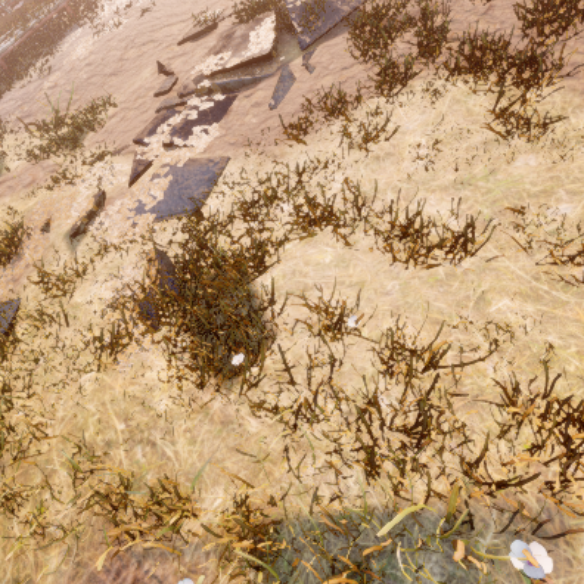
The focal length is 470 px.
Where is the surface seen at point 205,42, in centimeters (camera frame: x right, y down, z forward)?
(-223, -652, 1140)

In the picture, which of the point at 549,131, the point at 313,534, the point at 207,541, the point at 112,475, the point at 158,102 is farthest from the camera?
the point at 158,102

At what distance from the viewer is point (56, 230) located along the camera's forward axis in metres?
8.55

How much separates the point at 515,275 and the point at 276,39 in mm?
7384

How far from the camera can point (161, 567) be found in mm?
4803

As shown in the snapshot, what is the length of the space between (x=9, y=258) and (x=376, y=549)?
320 inches

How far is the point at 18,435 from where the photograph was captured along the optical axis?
5.87m

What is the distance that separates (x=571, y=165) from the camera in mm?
6135

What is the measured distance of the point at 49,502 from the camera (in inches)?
210

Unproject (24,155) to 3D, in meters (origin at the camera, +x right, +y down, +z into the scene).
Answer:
(-7.02, -3.58, 11.21)

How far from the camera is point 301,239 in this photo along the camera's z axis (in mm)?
6485

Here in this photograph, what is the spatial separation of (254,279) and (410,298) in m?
1.94

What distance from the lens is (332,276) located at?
6.29 metres

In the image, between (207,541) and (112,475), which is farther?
(112,475)

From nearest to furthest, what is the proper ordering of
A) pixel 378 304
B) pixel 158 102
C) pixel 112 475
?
pixel 112 475 → pixel 378 304 → pixel 158 102

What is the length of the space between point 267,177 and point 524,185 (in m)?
3.58

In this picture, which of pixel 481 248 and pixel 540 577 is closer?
pixel 540 577

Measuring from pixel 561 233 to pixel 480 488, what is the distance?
9.61 feet

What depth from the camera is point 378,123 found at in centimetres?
765

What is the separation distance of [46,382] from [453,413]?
5.13m

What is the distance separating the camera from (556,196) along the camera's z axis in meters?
5.98

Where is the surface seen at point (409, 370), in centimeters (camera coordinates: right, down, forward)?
(109, 72, 487)
